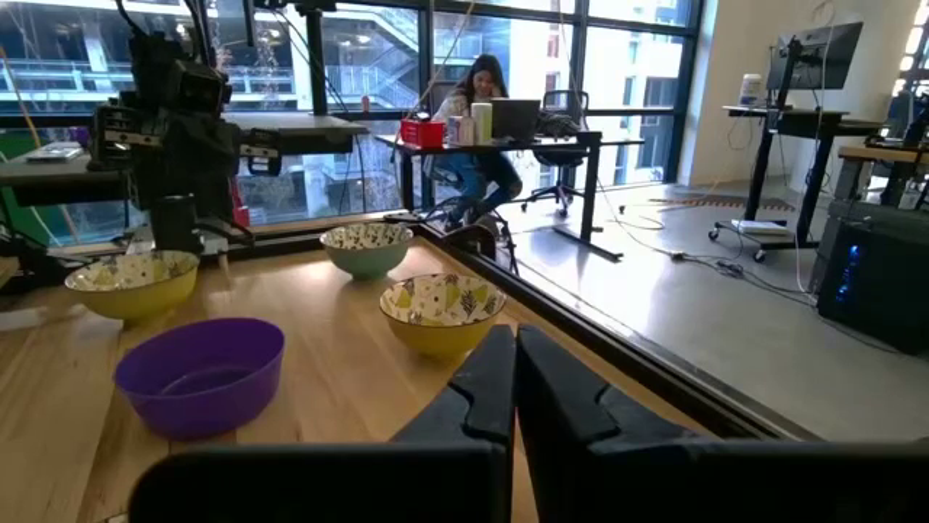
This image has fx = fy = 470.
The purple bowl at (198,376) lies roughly 396mm from the fingertips.
